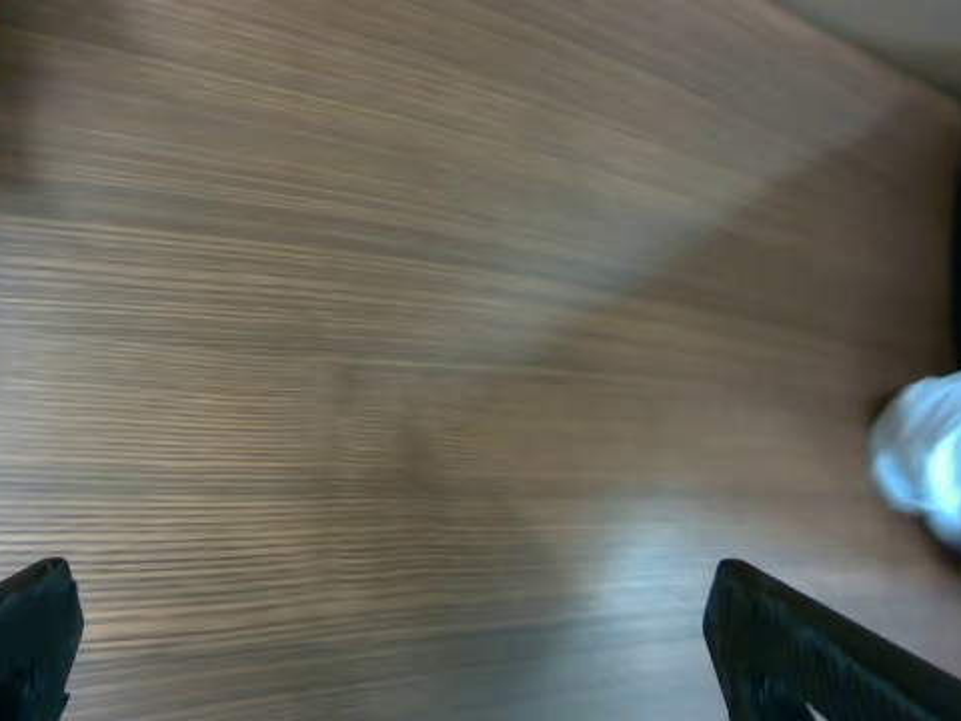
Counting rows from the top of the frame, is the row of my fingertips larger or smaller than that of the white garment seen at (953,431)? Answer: larger
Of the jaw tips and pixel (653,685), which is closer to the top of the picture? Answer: the jaw tips
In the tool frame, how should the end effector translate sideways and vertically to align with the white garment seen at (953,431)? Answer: right 32.3 centimetres, then down 12.8 centimetres
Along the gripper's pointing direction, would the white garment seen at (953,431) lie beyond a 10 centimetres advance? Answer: yes
